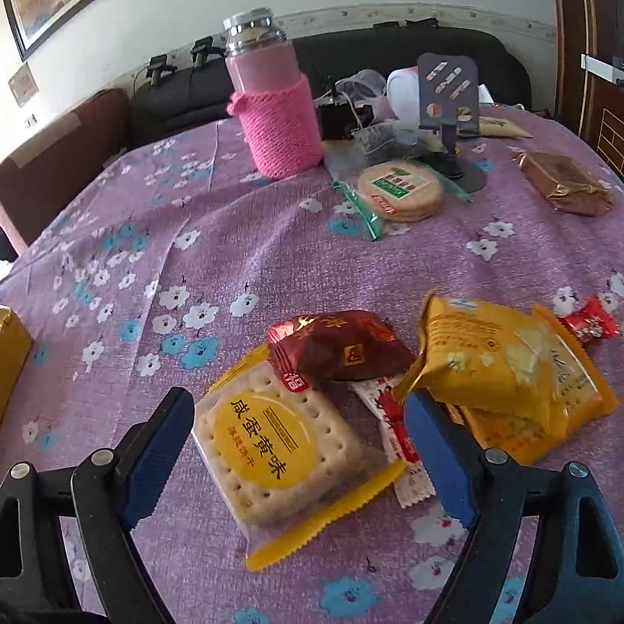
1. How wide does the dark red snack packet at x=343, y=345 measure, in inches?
About 1.3 inches across.
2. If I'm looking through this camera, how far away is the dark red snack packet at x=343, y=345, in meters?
0.142 meters or so.
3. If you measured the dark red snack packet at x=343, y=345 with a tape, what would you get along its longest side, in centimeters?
It's about 6.3 centimeters long.
